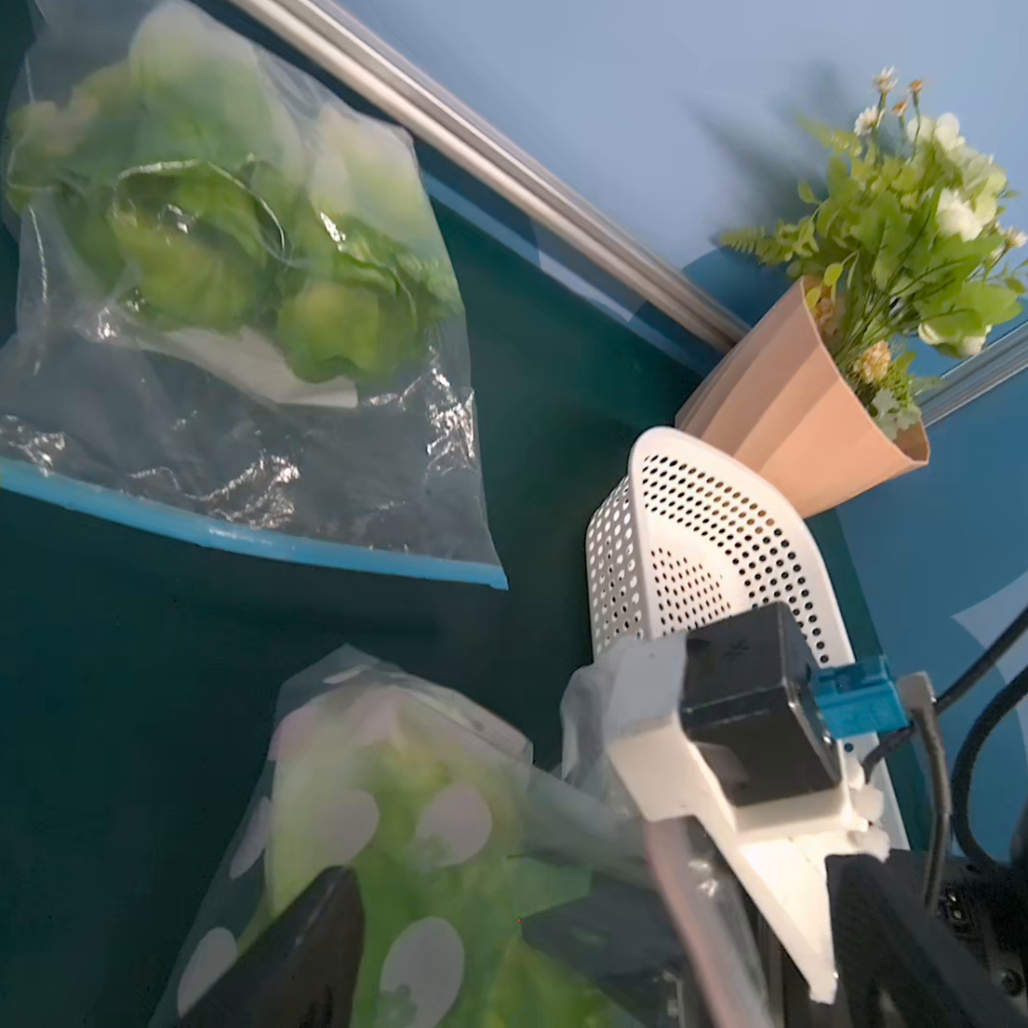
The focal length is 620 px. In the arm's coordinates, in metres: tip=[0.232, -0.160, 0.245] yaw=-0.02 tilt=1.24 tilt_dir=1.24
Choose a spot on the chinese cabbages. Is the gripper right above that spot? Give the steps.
Chinese cabbages: at (204, 258)
Spot straight below the gripper: (199, 964)
Offset right in the image ~ -0.102 m
Offset up in the image ~ 0.245 m
Image right, in the arm's axes = (cos(yaw), sin(yaw)) = (cos(-0.02), sin(-0.02)) = (1.000, -0.020)
Image up, in the arm's axes = (-sin(yaw), cos(yaw)) = (0.020, 1.000)
Move = offset right * image right + offset up * image up = -0.102 * (1.000, -0.020) + 0.245 * (0.020, 1.000) = (-0.097, 0.247) m
Goal = tip + move = (0.232, -0.160) + (-0.097, 0.247) = (0.135, 0.087) m
Distance to move = sqrt((-0.097)**2 + 0.247**2) = 0.265 m
Lined up (within 0.02 m)? 0.265 >= 0.02, so no
